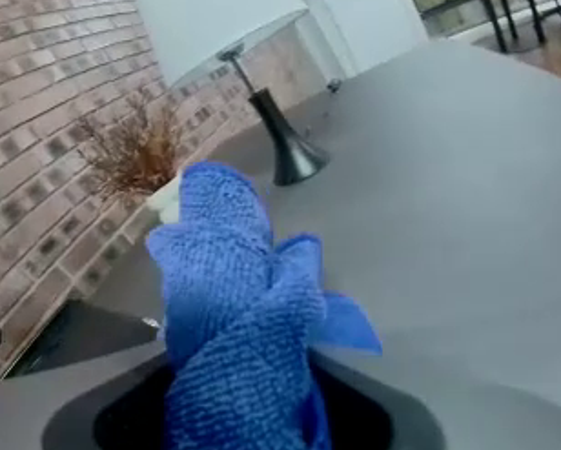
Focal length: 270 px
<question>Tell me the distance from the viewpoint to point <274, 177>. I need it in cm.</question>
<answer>43.7 centimeters.</answer>
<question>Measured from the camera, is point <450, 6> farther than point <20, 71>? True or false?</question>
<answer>True.</answer>
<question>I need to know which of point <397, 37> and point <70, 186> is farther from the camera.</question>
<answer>Point <397, 37>.</answer>
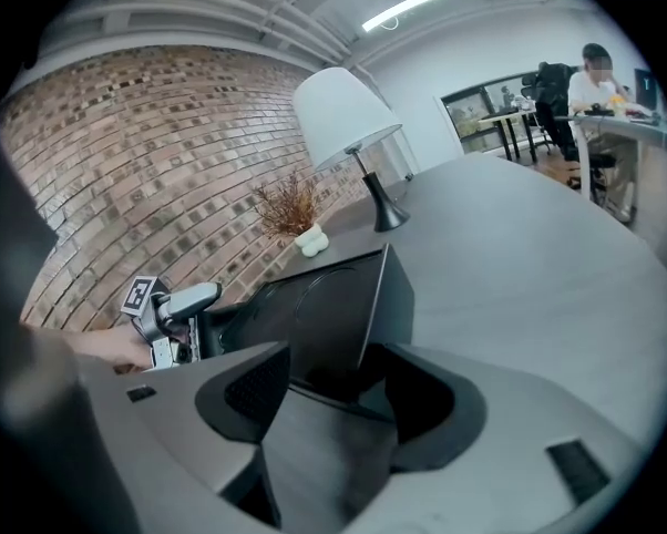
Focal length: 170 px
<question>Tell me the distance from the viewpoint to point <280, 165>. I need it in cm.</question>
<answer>83.7 centimeters.</answer>
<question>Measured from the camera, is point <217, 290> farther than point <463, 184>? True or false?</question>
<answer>False.</answer>
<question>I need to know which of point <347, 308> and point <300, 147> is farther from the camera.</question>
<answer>Point <300, 147>.</answer>
